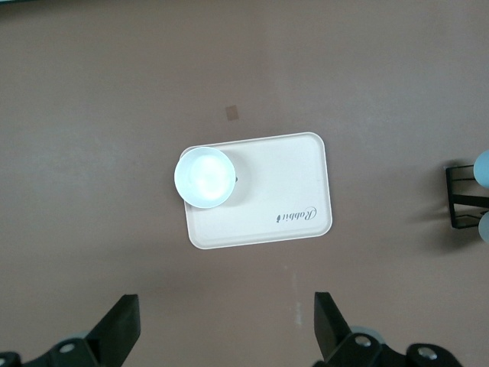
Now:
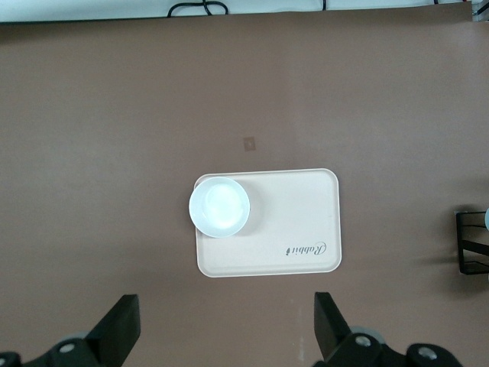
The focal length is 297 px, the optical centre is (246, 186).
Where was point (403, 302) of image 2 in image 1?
[396, 260]
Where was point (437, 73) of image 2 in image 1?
[420, 25]
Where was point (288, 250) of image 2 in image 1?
[278, 217]
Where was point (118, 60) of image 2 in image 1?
[91, 36]
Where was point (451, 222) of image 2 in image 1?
[441, 178]
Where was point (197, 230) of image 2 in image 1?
[186, 203]
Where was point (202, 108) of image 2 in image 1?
[181, 80]
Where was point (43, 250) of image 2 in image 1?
[35, 235]
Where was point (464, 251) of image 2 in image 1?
[455, 205]
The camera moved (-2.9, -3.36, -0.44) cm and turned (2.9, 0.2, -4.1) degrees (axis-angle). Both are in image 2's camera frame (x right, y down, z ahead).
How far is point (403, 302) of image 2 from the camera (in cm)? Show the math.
Match in image 1: (396, 260)
Lens distortion: small
With the camera's turn undone = (396, 260) rotated by (-2.9, -0.2, 4.1) degrees = (391, 287)
Shift in y = 287 - 302 = -15 px
Pixels from centre = 287 - 186 = 101 px
Depth = (focal length * move down - pixels from centre * move ahead) / shift = (297 * (-3.36) - 101 * (-0.44)) / (-15) = (-997.92 - (-44.44)) / (-15) = -953.48 / (-15) = 63.6 cm
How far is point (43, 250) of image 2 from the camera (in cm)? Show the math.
Match in image 1: (35, 235)
Lens distortion: small
With the camera's turn undone = (35, 235) rotated by (-2.9, -0.2, 4.1) degrees = (28, 235)
Shift in x = 28 - 43 = -15 px
Pixels from centre = 28 - 246 = -218 px
Depth = (focal length * move right - pixels from centre * move ahead) / shift = (297 * (-2.9) - (-218) * (-0.44)) / (-15) = (-861.3 - 95.92) / (-15) = -957.22 / (-15) = 63.8 cm
